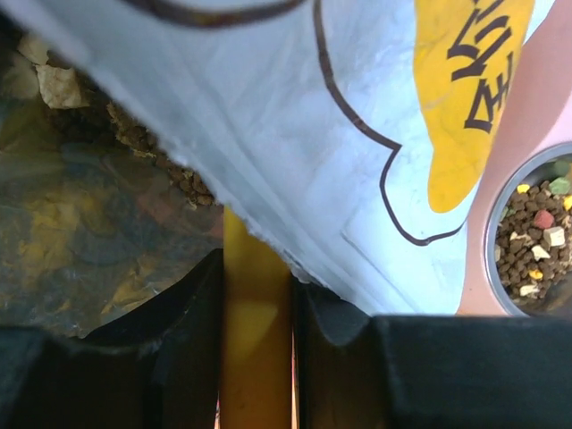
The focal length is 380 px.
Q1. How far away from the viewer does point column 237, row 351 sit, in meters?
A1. roughly 0.108 m

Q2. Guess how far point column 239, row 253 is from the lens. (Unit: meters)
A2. roughly 0.115 m

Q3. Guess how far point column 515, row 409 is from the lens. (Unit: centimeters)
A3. roughly 3.0 cm

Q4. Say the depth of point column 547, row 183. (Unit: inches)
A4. roughly 11.7 in

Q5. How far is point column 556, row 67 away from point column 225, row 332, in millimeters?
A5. roughly 287 mm

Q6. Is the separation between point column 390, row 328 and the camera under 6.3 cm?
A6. yes

